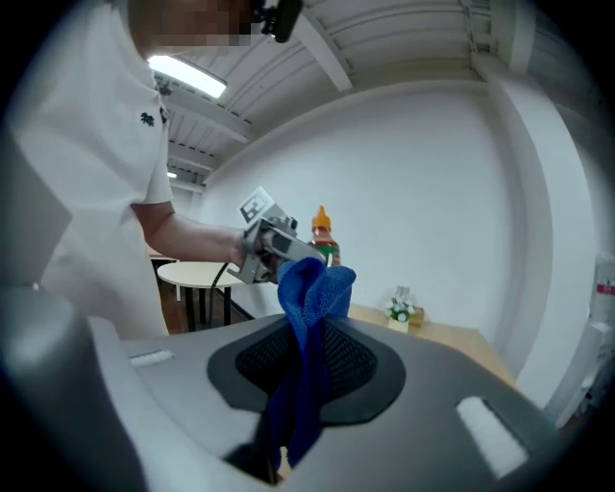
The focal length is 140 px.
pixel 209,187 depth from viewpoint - 124.6 in
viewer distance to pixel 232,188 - 90.4 in
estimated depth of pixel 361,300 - 38.0 in
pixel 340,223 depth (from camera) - 43.4 in
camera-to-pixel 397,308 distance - 23.5 in
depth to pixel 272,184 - 64.1 in
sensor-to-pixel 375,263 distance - 36.8 in
